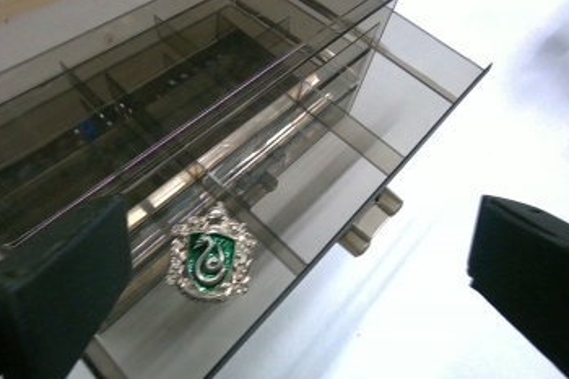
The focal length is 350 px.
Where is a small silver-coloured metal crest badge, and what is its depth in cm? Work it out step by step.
Pixel: (213, 243)
Endpoints: (172, 247), (251, 257)
Size in pixels = sqrt((251 - 172)**2 + (257 - 247)**2) = 80 px
True size ~ 3.2 cm
Distance from the camera = focal length * true size / size in pixels = 350 * 3.2 / 80 = 14.0 cm
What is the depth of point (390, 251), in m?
0.239
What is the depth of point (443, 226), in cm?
25.2
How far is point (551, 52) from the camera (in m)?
0.356
